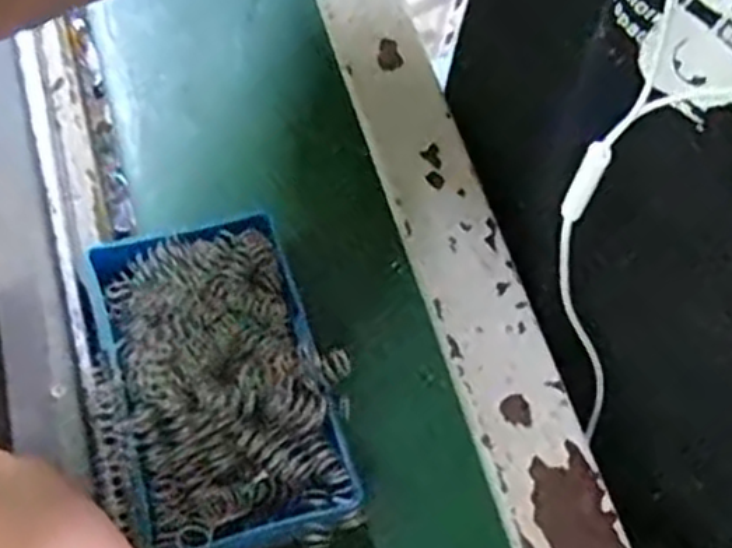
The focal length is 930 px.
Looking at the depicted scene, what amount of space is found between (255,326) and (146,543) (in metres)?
0.077

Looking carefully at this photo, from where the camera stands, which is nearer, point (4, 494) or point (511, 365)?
point (4, 494)

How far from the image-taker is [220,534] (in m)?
0.295

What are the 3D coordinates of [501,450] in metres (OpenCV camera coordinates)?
(0.049, 0.064, 0.342)

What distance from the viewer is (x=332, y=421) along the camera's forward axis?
0.313 metres

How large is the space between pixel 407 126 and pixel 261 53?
0.081 metres

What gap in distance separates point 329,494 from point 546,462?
0.281 feet

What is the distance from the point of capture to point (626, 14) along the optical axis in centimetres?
27.7

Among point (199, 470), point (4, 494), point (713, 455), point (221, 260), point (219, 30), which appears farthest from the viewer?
point (219, 30)

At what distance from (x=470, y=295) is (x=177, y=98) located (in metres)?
0.152

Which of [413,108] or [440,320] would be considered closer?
[440,320]

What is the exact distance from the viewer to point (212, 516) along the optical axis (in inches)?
11.66

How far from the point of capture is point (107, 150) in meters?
0.398

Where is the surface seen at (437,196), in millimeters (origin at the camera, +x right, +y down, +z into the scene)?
(30, -32, 387)

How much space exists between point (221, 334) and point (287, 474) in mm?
51

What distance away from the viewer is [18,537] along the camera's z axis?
0.653 ft

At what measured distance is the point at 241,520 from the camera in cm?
29.8

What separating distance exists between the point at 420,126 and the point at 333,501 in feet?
0.558

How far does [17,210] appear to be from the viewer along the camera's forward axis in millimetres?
338

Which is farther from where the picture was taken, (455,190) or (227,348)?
(455,190)

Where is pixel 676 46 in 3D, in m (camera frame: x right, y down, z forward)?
(0.094, -0.069, 0.281)

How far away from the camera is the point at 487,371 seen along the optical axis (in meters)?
0.355

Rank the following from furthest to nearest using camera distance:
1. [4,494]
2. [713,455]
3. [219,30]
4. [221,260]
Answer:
[219,30]
[713,455]
[221,260]
[4,494]
